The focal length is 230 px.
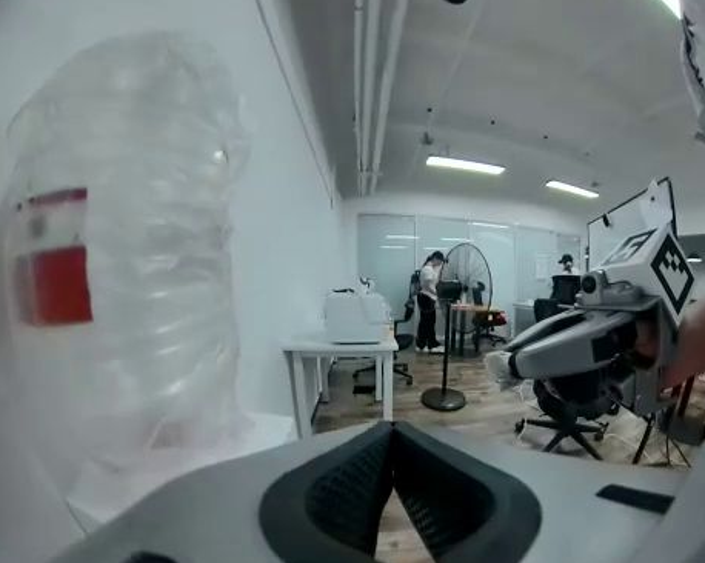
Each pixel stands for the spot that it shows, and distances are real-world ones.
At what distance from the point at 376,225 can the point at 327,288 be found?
1756 millimetres

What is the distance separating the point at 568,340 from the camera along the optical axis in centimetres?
11.5

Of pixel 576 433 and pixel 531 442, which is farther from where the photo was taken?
pixel 531 442

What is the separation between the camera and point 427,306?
3.026 meters

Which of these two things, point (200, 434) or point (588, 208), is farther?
point (588, 208)

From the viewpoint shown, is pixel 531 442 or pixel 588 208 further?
pixel 588 208

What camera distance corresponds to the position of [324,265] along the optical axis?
7.633 feet

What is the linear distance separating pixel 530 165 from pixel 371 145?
117.54 inches

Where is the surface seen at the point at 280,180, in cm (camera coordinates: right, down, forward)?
(-37.1, -51.7, 116.3)

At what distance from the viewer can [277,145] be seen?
1.091 metres

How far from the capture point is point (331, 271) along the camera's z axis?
2797 mm

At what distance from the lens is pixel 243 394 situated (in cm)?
72.5

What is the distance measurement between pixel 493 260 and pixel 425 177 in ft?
6.103

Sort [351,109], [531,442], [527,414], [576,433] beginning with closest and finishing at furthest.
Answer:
[576,433]
[531,442]
[527,414]
[351,109]

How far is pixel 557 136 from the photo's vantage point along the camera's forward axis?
2474mm

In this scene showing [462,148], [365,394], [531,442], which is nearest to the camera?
[531,442]

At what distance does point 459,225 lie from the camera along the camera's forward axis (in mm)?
3668

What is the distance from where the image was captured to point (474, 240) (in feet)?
11.928

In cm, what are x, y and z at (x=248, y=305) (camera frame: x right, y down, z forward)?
(-38.5, 8.2, 84.0)

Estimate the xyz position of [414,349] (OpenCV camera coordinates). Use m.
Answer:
(0.904, 1.005, 3.214)

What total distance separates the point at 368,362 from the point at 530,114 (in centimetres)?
403.4

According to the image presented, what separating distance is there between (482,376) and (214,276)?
276.7 centimetres

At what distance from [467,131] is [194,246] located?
4063mm
